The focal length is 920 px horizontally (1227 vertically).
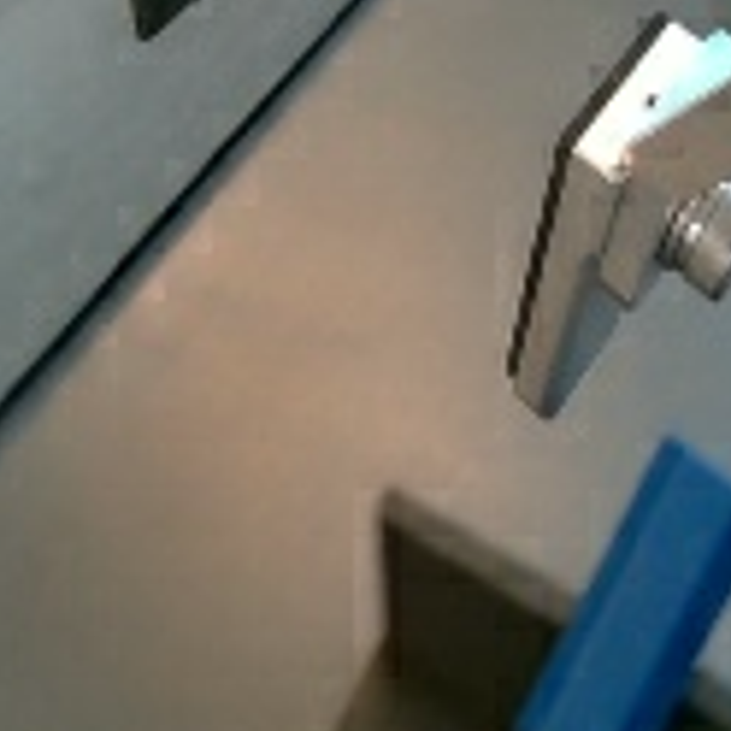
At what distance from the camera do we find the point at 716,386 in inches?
11.83

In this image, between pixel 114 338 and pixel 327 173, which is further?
pixel 327 173

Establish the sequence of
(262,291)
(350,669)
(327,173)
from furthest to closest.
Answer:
(327,173) > (262,291) > (350,669)

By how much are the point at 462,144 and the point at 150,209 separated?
0.415ft

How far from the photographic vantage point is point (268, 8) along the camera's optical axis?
401 mm

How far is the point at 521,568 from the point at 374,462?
88mm

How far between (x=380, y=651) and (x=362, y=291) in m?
0.12

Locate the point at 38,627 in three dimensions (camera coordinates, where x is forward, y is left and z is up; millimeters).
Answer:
(264, 96, -58)

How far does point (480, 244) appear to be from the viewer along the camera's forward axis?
34.3 centimetres

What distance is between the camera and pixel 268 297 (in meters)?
0.33

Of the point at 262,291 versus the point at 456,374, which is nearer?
the point at 456,374

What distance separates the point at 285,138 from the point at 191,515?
0.15m

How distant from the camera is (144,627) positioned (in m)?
0.26

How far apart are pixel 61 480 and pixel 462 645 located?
0.14 metres

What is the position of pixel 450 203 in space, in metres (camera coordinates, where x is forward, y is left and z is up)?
(0.356, -0.032, 0.047)

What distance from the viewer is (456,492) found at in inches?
11.15

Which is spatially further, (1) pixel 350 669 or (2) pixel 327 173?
(2) pixel 327 173

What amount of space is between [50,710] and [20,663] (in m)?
0.02

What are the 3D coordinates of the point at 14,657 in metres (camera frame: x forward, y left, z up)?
(0.259, 0.101, -0.063)

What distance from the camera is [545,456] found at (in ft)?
0.95

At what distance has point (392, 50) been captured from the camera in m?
0.42

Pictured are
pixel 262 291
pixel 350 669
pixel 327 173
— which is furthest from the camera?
pixel 327 173

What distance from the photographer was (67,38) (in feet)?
1.13
